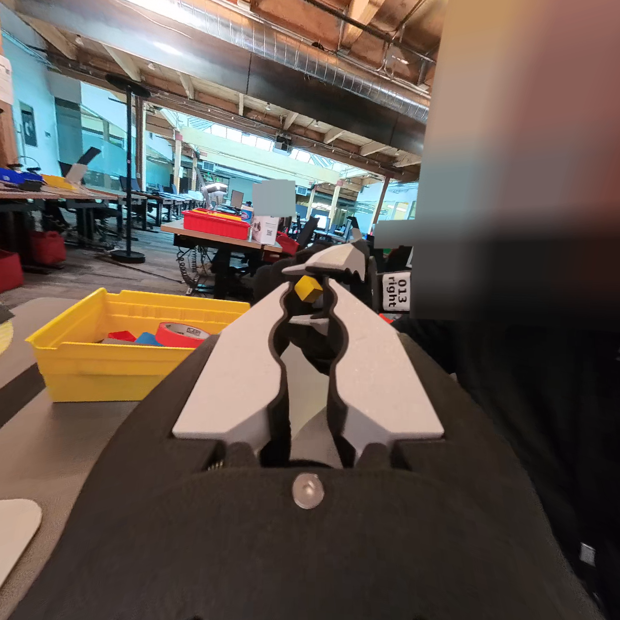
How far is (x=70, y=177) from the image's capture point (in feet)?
8.85

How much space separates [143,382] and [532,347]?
503 mm

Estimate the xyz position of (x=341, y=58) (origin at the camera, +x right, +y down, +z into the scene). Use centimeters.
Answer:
(37.7, -303.7, 314.6)

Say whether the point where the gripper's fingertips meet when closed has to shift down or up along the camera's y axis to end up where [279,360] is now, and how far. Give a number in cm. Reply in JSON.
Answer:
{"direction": "down", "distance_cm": 3.2}

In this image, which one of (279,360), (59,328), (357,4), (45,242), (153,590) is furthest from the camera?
(357,4)

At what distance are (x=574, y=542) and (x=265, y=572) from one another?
1.159ft

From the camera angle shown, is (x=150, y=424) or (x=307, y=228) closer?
(x=150, y=424)

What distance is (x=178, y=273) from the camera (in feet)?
10.88

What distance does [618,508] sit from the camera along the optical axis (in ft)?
0.71

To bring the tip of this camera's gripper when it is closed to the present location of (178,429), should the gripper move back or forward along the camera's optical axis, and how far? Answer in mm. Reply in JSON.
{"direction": "back", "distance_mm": 88}

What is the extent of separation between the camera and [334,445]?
0.39 m

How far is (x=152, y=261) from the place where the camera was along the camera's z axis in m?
3.58

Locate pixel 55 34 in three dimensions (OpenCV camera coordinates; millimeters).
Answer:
(-4471, -4840, 4568)

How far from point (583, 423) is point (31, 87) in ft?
26.79

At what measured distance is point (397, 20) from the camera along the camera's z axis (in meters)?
3.15

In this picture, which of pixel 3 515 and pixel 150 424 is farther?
pixel 3 515

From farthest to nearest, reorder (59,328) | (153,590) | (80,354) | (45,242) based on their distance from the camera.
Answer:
(45,242) → (59,328) → (80,354) → (153,590)

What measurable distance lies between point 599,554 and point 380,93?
14.574 ft

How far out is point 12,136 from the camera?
301.1cm

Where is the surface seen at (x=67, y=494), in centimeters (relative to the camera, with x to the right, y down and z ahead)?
(-24.5, 18.7, 26.3)

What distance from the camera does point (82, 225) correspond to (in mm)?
3367

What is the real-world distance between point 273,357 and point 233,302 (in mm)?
517

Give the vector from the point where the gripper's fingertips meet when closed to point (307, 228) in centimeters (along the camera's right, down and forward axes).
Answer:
(-2.1, -80.5, 247.8)

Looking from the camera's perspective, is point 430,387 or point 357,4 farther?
point 357,4

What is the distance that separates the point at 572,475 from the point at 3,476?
56.3cm

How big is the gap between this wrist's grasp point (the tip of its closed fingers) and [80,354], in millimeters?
351

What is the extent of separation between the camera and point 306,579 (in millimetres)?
39
